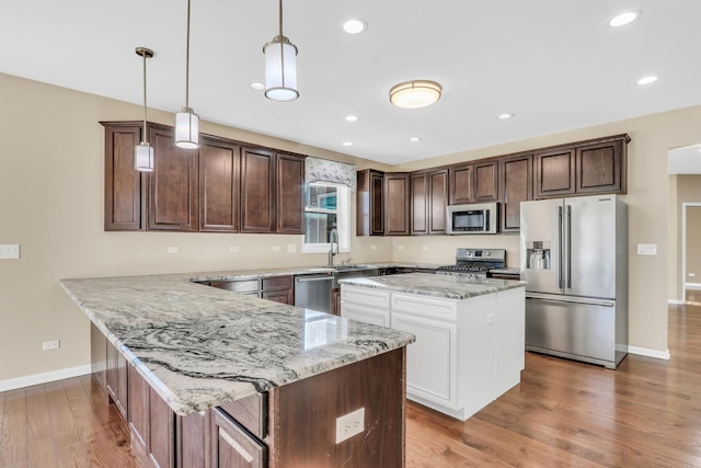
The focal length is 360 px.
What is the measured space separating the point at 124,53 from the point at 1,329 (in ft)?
8.18

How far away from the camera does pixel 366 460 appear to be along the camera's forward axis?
1.20 meters

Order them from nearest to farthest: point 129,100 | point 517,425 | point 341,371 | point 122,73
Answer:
point 341,371 → point 517,425 → point 122,73 → point 129,100

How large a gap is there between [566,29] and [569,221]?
2.17m

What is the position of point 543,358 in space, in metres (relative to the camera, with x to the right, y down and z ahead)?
(2.10, 1.36, 3.92)

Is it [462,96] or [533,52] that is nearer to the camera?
[533,52]

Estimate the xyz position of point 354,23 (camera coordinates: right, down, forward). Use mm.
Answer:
(24, -1332, 2287)

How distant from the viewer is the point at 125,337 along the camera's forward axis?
52.5 inches

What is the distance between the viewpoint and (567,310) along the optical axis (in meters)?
3.88

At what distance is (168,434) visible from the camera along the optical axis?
4.90ft

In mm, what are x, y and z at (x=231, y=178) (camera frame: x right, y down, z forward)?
(-1360, -639, 4133)

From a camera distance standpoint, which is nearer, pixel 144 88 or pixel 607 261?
pixel 144 88

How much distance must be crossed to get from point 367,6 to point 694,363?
4.61 meters

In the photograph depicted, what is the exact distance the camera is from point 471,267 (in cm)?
503

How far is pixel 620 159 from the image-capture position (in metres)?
3.92

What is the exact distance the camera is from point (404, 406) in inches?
53.4

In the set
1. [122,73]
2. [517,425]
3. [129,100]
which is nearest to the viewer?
[517,425]

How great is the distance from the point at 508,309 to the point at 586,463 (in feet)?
3.64

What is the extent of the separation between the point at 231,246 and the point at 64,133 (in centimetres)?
193

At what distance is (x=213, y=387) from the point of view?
2.86ft

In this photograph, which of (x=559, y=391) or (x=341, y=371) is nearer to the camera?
(x=341, y=371)

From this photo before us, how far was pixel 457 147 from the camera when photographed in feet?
17.5

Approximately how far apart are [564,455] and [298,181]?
386 centimetres
